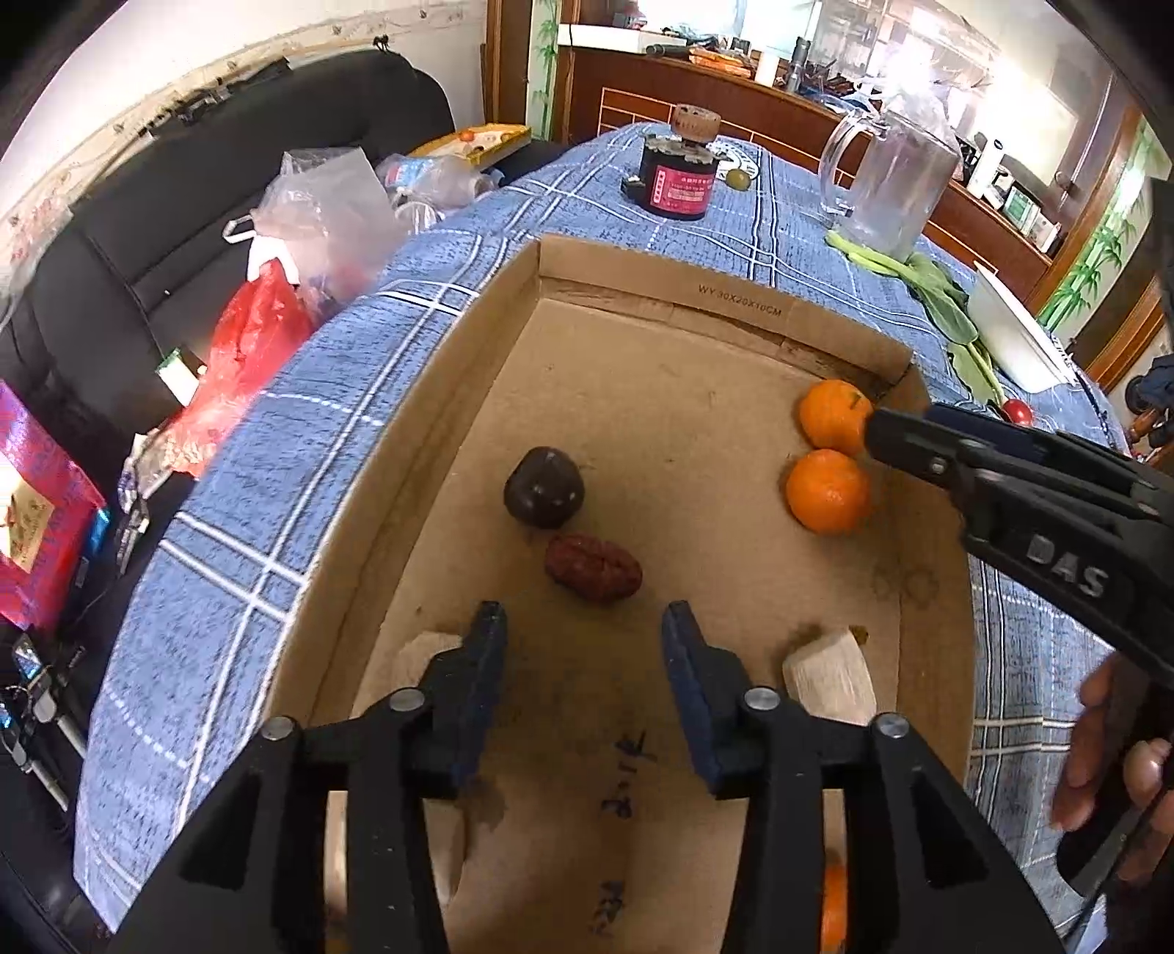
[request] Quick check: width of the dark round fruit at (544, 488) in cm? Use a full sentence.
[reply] Width-wise, the dark round fruit at (544, 488) comes in at 2.5 centimeters.
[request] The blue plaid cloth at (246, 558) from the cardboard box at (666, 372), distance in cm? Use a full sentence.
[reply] As the crow flies, the blue plaid cloth at (246, 558) to the cardboard box at (666, 372) is 19.1 centimeters.
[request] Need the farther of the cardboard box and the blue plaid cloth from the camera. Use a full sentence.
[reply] Looking at the cardboard box and the blue plaid cloth, the one further back is the cardboard box.
